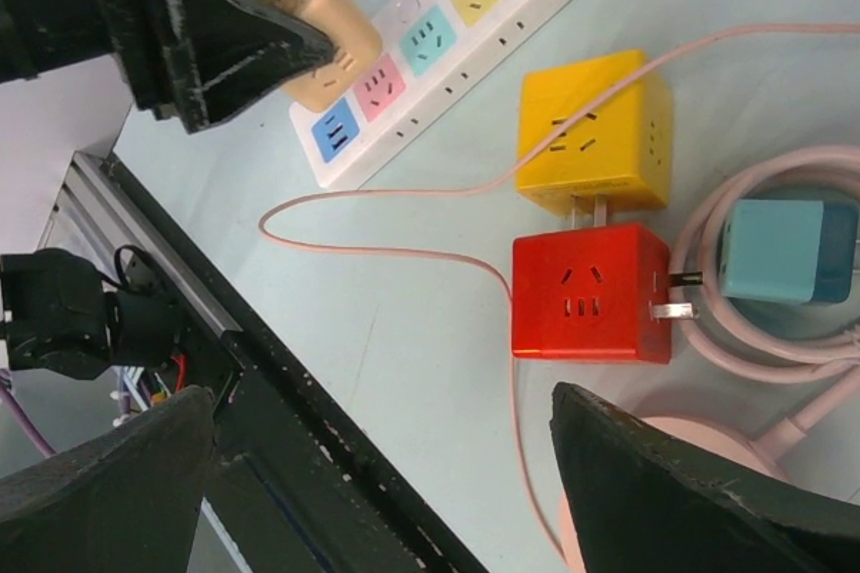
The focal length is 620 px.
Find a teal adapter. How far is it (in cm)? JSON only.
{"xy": [789, 245], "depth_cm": 24.8}
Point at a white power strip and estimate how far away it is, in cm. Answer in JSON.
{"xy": [443, 52], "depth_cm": 36.7}
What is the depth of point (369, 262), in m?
0.429
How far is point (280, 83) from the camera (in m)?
0.306
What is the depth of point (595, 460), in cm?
11.9
